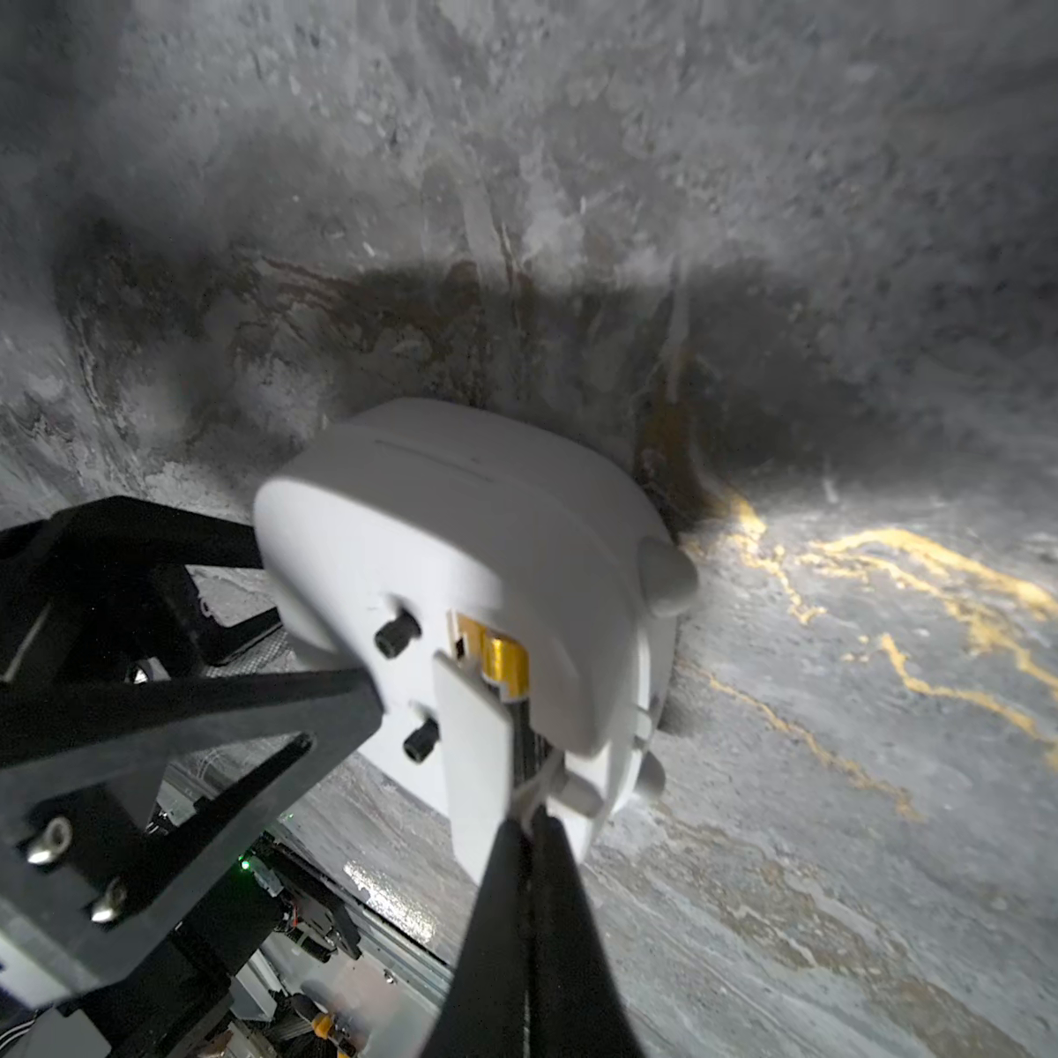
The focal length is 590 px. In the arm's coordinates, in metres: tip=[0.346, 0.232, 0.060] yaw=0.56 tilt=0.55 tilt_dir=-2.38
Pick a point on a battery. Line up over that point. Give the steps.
Battery: pixel (507, 661)
Where the gripper would land: (581, 787)
Error right in the image ≈ -0.015 m
Error up in the image ≈ 0.021 m
Image right, in the arm's axes = (cos(yaw), sin(yaw)) = (cos(0.56), sin(0.56)) = (0.847, 0.531)
Image up, in the arm's axes = (-sin(yaw), cos(yaw)) = (-0.531, 0.847)
Move = error right × image right + error up × image up = -0.015 × (0.847, 0.531) + 0.021 × (-0.531, 0.847) = (-0.024, 0.010) m
Target = tip + move = (0.346, 0.232) + (-0.024, 0.010) = (0.322, 0.242) m
Distance to move = √((-0.024)² + 0.010²) = 0.026 m
Lined up before moving (within 0.02 m)? 0.026 ≥ 0.02, so no
